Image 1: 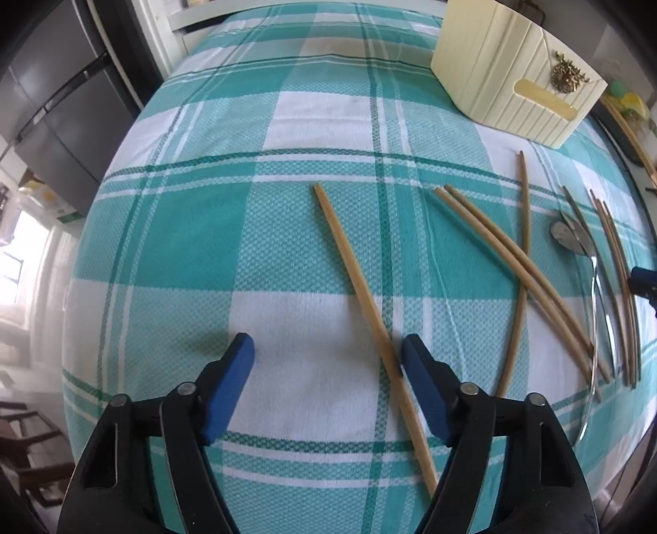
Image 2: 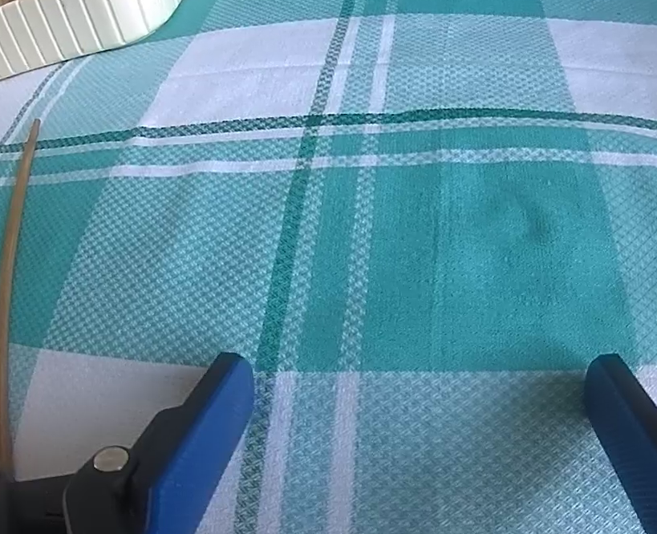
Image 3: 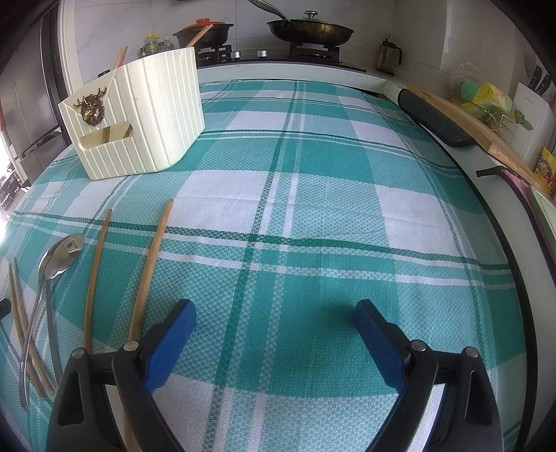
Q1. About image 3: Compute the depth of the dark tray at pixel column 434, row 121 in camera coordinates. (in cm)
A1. 24.4 cm

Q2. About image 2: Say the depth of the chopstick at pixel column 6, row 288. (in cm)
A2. 15.6 cm

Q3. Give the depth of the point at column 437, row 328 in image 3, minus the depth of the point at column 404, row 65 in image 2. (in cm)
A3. -9.0 cm

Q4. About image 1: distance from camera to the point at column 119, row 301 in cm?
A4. 12.5 cm

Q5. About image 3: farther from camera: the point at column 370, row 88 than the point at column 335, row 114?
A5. yes

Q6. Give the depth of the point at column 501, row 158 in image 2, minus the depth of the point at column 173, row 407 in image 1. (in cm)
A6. 9.2 cm

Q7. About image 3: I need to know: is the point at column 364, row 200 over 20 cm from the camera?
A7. no

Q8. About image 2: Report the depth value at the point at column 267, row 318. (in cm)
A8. 13.6 cm

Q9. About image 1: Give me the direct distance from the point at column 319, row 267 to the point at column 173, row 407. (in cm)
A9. 9.6 cm

